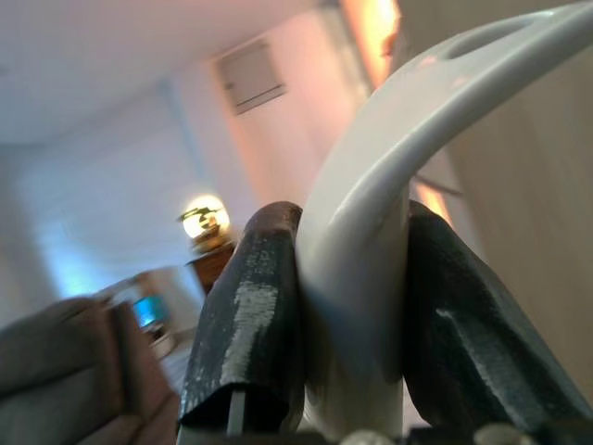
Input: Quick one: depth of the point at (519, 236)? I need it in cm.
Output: around 93.4 centimetres
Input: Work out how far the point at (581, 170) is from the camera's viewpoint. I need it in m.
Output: around 0.878 metres
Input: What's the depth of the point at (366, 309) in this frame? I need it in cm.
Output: around 6.2 centimetres
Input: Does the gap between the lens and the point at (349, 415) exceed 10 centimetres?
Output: nope
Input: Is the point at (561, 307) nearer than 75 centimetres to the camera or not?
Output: nope
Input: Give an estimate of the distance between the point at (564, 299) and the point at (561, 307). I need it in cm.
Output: around 2.1 centimetres
